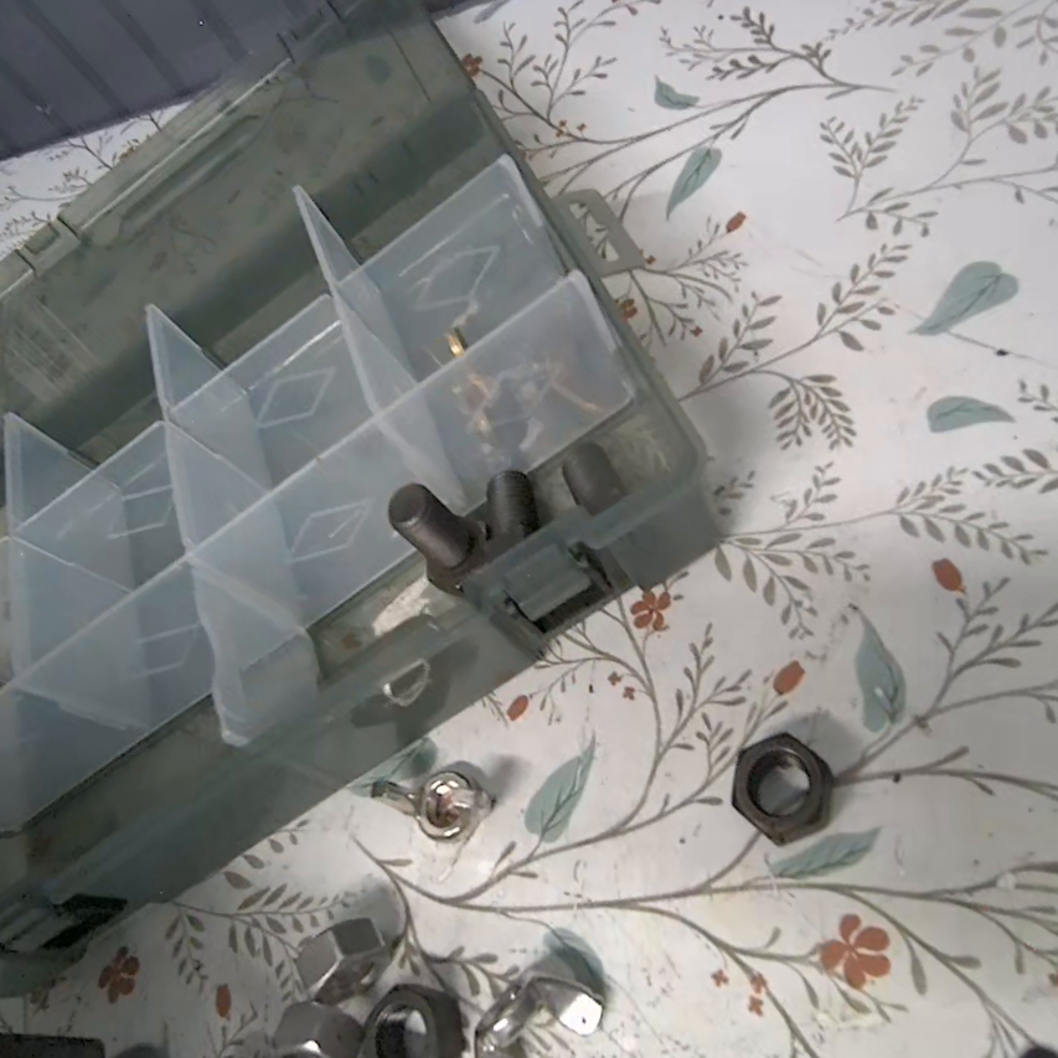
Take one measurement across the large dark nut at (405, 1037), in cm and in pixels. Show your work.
True size ~ 2.8 cm
Edges: (366, 1029), (461, 1049)
Size in the image = sqrt((461 - 366)**2 + (1049 - 1029)**2) = 97 px
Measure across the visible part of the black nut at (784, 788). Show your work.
True size ~ 2.6 cm
Edges: (742, 750), (822, 824)
Size in the image = sqrt((822 - 742)**2 + (824 - 750)**2) = 109 px
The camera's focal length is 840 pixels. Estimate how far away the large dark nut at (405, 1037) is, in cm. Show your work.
Distance = focal length * true size / size in the image = 840 * 2.8 / 97 = 24.2 cm
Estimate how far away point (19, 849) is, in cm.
32.7
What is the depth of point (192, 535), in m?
0.27
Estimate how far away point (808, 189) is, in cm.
29.6
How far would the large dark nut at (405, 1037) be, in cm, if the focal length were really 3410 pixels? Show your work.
Distance = focal length * true size / size in the image = 3410 * 2.8 / 97 = 98.4 cm
